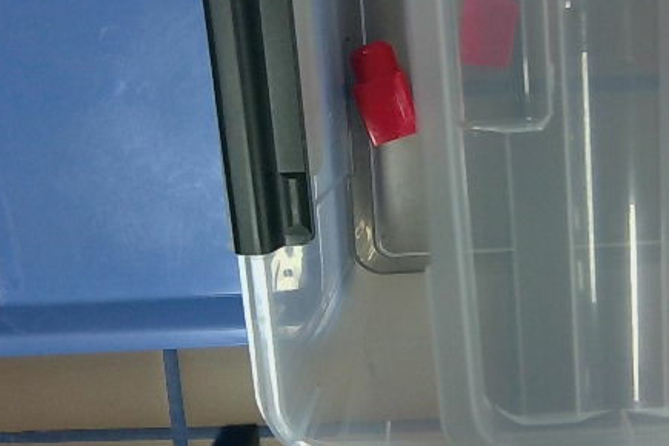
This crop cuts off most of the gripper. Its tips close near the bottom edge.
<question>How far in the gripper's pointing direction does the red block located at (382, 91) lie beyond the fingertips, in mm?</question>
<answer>roughly 256 mm</answer>
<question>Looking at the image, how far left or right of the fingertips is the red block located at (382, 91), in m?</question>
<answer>0.036 m to the left</answer>
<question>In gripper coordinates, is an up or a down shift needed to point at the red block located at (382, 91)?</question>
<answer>up</answer>
